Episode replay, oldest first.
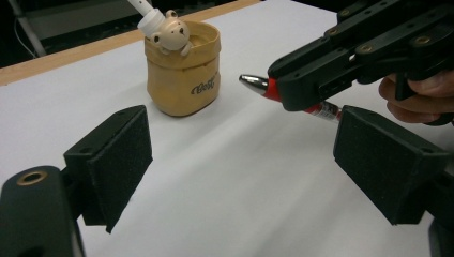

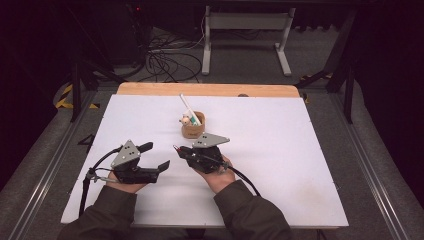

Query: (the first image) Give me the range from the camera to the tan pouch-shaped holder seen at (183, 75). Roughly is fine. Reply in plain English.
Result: Its depth is about 23 centimetres.
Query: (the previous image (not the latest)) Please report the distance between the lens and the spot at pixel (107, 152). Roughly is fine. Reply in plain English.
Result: That's 7 centimetres.
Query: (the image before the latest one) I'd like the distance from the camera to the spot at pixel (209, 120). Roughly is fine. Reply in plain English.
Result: Maybe 26 centimetres.
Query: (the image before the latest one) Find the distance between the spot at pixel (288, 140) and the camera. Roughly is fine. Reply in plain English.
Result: 24 centimetres from the camera.
